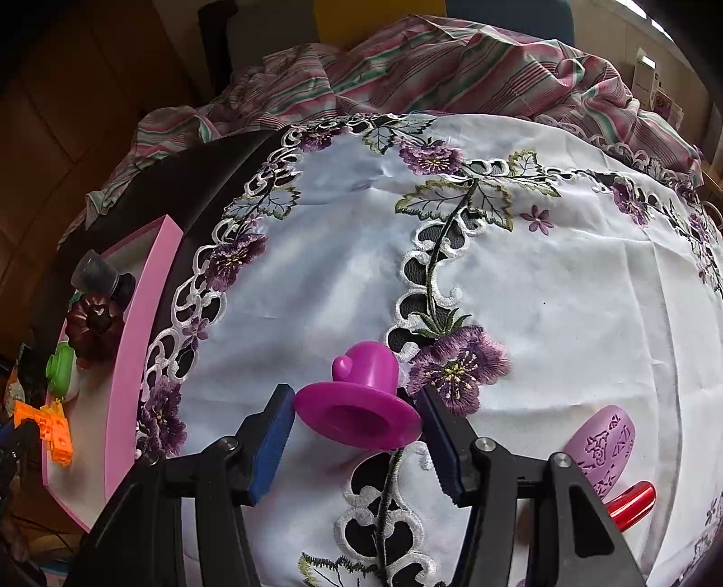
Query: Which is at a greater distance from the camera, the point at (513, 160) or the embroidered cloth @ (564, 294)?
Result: the point at (513, 160)
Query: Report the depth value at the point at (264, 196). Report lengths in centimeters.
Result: 24.1cm
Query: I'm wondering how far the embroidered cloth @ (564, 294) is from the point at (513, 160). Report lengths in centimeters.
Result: 15.5cm
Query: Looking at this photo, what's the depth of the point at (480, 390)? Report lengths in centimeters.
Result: 13.5cm
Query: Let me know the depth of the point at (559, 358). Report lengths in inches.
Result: 5.3in
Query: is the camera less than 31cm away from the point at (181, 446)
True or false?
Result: true
